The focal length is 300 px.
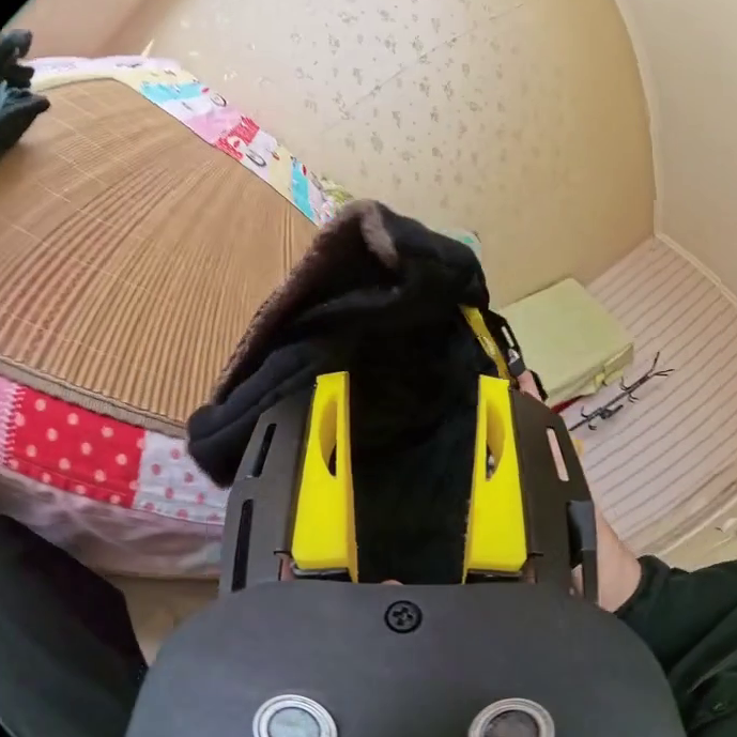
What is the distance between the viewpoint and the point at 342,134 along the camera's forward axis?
4.892 ft

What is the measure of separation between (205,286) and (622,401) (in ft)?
9.86

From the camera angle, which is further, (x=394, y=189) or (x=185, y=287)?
(x=394, y=189)

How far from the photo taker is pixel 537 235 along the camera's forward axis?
85.07 inches

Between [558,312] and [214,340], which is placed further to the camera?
[558,312]

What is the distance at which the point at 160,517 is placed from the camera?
9.75 inches

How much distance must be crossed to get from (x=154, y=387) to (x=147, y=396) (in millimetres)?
15

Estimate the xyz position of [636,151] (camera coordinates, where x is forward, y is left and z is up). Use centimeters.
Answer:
(150.0, -217.3, 193.9)

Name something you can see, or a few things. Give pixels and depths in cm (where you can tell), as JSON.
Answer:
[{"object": "mat", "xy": [92, 243]}, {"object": "green cushion", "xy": [563, 339], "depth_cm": 230.4}, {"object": "black pants", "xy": [381, 328]}]

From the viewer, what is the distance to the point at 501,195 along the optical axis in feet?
6.18

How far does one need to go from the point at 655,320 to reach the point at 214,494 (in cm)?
339.9

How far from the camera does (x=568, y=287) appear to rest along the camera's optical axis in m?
2.45

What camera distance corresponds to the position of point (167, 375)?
300mm

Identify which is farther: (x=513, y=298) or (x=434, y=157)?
(x=513, y=298)

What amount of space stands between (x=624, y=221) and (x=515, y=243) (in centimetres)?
130.6

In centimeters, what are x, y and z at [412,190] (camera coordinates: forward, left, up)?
(181.0, -25.5, 118.3)

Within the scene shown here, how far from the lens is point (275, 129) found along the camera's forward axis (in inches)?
55.07

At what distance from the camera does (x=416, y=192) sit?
5.966ft
